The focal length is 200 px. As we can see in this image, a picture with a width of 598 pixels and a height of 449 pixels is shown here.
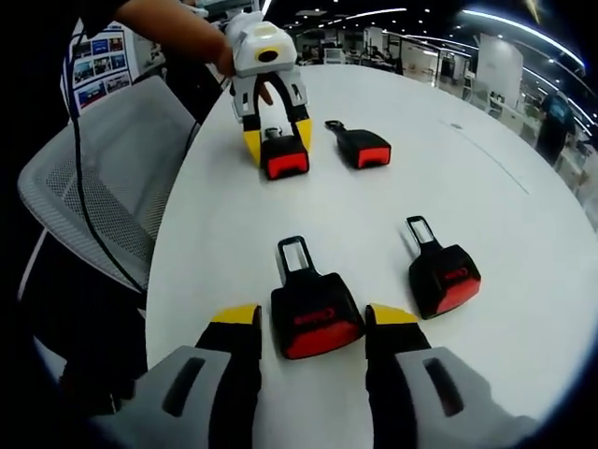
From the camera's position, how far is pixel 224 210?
21.2 cm

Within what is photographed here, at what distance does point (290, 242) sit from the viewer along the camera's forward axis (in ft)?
0.557

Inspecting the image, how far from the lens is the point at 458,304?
10.4 cm

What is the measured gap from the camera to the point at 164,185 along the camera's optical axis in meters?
0.268

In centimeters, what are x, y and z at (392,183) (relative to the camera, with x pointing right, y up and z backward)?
(10.7, 4.5, -22.4)

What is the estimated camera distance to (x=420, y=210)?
19.3 cm

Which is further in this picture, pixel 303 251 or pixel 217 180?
pixel 217 180

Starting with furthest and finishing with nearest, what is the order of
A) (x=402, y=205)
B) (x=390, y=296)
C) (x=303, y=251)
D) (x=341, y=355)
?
1. (x=402, y=205)
2. (x=303, y=251)
3. (x=390, y=296)
4. (x=341, y=355)

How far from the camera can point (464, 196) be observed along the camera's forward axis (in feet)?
0.668

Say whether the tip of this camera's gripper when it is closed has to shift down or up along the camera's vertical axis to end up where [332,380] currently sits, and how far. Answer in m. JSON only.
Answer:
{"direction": "down", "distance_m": 0.045}

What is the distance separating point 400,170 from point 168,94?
50.8 cm

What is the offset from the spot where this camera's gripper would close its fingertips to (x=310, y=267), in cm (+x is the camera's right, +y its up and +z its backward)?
(0.0, 2.7, -2.1)

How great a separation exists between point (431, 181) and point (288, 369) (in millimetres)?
267

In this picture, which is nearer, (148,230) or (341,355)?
(341,355)

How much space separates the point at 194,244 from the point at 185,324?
8.4 centimetres

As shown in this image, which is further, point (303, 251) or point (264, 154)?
point (264, 154)

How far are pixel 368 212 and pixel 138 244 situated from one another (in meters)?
0.274

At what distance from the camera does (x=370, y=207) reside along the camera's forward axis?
7.87 inches

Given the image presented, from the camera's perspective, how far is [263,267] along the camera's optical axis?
16.2 centimetres

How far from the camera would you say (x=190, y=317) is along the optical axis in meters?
0.131

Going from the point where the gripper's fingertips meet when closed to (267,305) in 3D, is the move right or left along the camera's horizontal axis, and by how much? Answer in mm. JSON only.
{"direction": "left", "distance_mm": 33}

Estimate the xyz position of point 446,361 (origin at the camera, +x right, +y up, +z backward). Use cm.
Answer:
(5.1, -5.1, -4.3)

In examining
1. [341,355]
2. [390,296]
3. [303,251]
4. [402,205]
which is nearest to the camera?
[341,355]

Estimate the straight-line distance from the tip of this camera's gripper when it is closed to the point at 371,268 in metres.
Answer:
0.062

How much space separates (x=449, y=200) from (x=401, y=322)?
0.196 m

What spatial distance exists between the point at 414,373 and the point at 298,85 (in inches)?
11.41

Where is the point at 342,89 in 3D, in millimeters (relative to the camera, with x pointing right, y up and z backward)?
(130, 466, -583)
